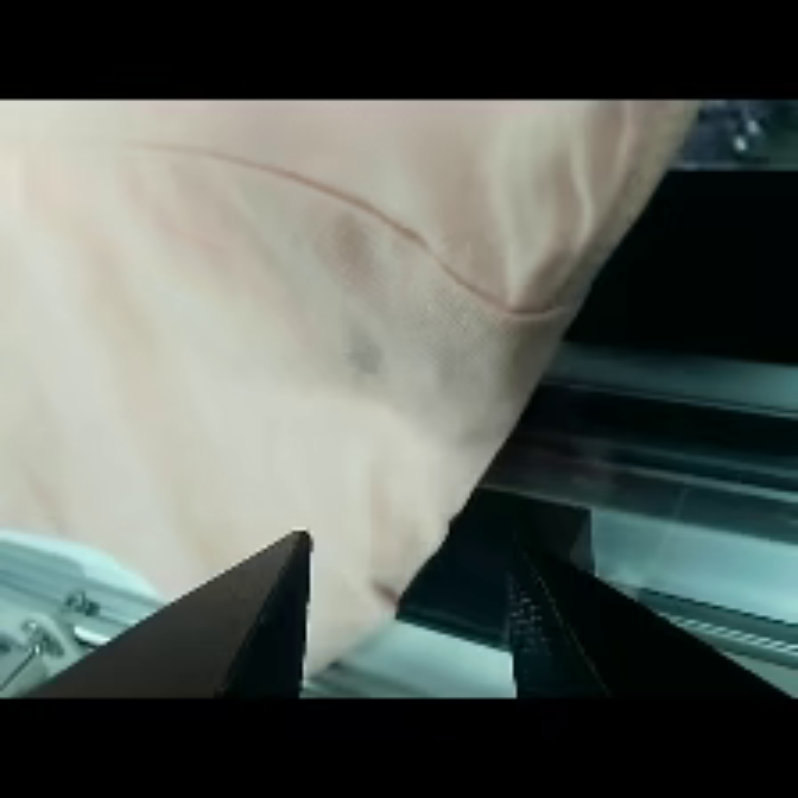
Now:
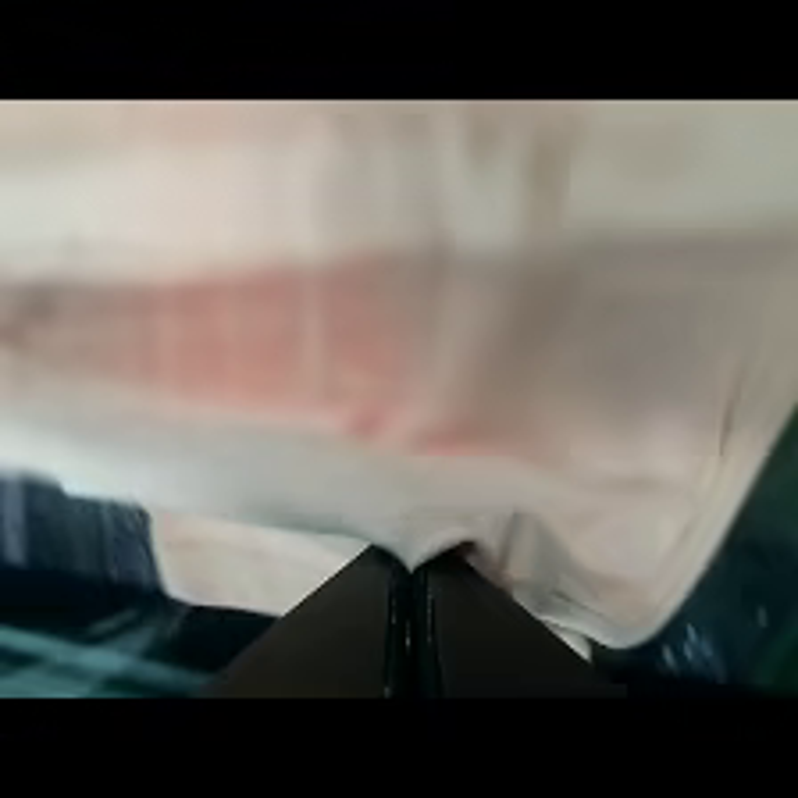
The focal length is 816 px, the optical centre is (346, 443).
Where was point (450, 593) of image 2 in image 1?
on the gripper
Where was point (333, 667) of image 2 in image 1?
on the gripper
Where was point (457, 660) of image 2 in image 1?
on the gripper
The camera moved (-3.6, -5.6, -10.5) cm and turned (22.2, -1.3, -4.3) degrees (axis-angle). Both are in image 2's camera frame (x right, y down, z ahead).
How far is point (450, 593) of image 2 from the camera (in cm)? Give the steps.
Same point in image 1: it moves with the camera, so can't triangulate
Depth by eye ≈ 13.7 cm
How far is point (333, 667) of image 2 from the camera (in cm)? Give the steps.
Same point in image 1: it moves with the camera, so can't triangulate
Depth by eye ≈ 10.9 cm
